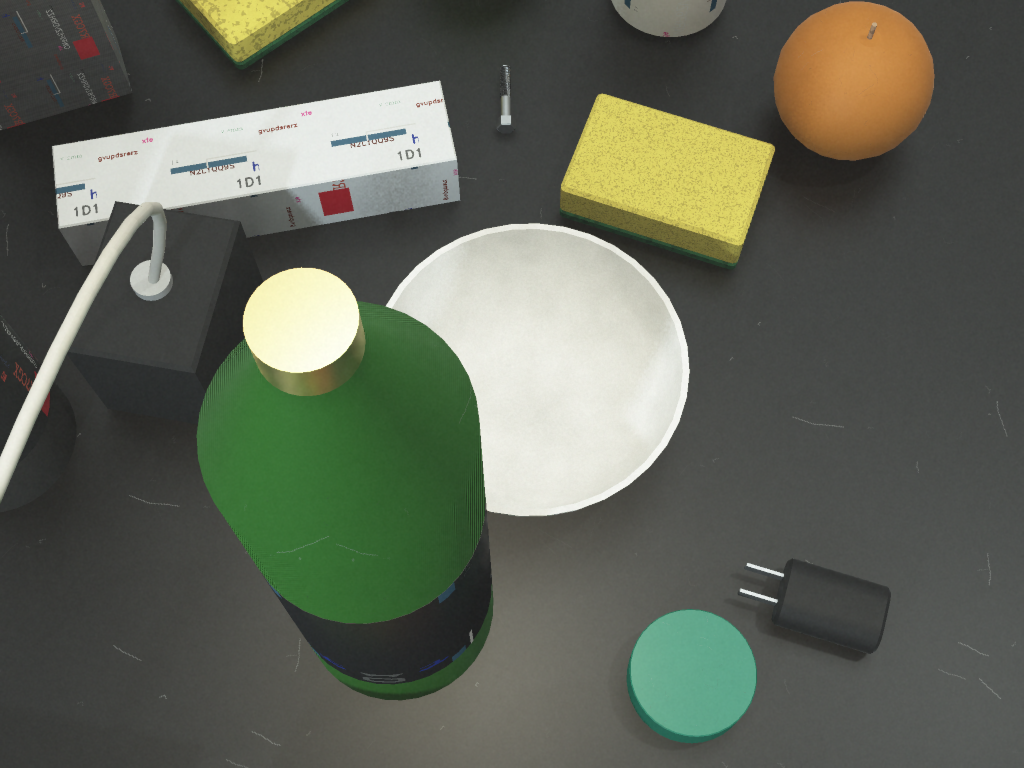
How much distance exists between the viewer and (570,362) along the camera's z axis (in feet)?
2.247

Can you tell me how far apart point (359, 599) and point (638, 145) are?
1.111 feet

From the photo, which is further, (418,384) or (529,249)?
(529,249)

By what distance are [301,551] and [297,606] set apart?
0.082 metres

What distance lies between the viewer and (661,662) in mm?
611

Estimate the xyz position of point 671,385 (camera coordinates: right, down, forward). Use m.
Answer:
(0.075, 0.001, 0.644)

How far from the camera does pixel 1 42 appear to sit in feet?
2.246

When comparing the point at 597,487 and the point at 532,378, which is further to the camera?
the point at 532,378

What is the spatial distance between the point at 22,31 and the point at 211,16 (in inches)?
4.04

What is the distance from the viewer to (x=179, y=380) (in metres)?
0.622

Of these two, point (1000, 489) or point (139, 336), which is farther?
point (1000, 489)

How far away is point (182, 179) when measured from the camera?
68.3 cm

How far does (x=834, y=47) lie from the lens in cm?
67.6

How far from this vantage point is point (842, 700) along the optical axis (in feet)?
2.046

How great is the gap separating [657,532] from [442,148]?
8.61 inches

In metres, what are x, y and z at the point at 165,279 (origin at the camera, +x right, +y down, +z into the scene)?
(-0.156, -0.047, 0.620)

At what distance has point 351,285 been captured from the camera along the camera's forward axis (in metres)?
0.707
